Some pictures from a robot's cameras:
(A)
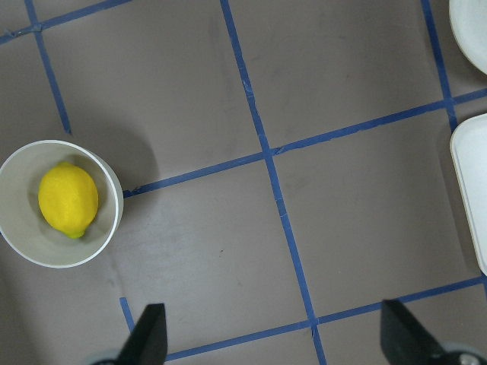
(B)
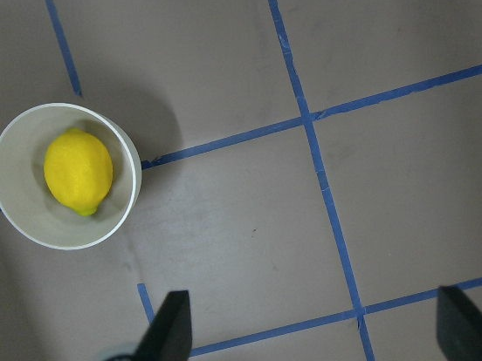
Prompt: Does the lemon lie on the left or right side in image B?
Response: left

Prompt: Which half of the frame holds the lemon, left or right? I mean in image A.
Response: left

